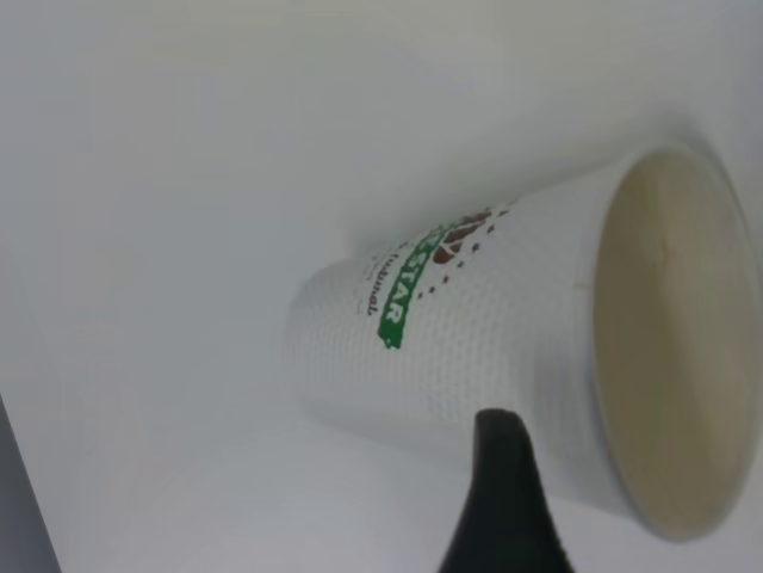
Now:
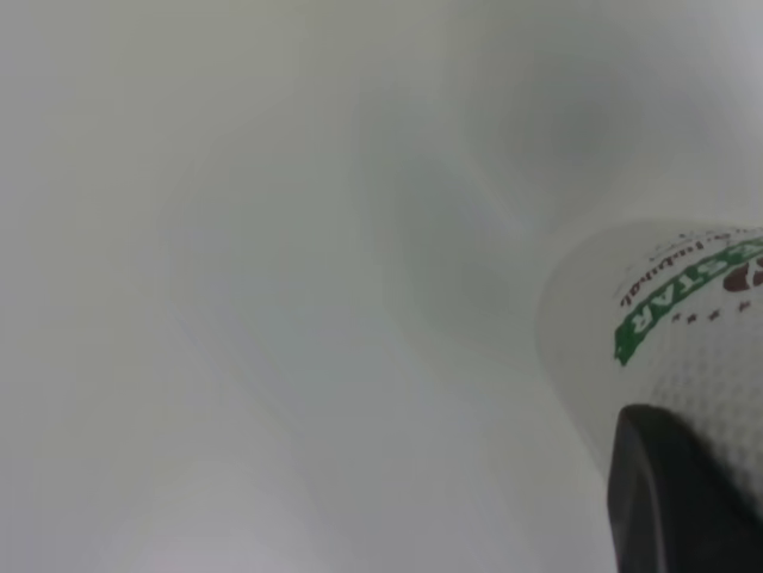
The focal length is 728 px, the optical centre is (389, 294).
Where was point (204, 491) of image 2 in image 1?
[155, 431]
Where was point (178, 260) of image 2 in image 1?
[128, 193]
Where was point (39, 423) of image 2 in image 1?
[40, 349]
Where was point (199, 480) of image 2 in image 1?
[151, 420]
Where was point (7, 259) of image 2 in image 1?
[14, 190]
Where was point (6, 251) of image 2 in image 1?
[13, 182]
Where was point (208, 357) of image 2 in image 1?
[153, 295]
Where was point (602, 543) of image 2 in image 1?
on the gripper
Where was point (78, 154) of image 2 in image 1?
[55, 86]
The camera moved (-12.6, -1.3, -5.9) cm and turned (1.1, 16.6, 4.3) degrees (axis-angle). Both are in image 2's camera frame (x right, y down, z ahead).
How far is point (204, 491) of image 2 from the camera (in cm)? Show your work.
Match in image 1: (155, 431)
Lens distortion: small
Corrected for the turn = (155, 431) rotated by (-1.1, -16.6, -4.3) degrees = (-97, 496)
Shift in x = -97 − 204 = -301 px
Pixels from centre = -97 − 389 = -486 px
Depth = (focal length × move right − pixels from centre × move ahead) ÷ shift = (728 × (-12.6) − (-486) × (-5.9)) ÷ (-301) = (-9172.8 − 2867.4) ÷ (-301) = -12040.2 ÷ (-301) = 40.0 cm
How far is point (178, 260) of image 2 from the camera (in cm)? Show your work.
Match in image 1: (128, 193)
Lens distortion: small
Corrected for the turn = (128, 193) rotated by (-1.1, -16.6, -4.3) degrees = (-153, 223)
Shift in x = -153 − 178 = -331 px
Pixels from centre = -153 − 389 = -542 px
Depth = (focal length × move right − pixels from centre × move ahead) ÷ shift = (728 × (-12.6) − (-542) × (-5.9)) ÷ (-331) = (-9172.8 − 3197.8) ÷ (-331) = -12370.6 ÷ (-331) = 37.4 cm
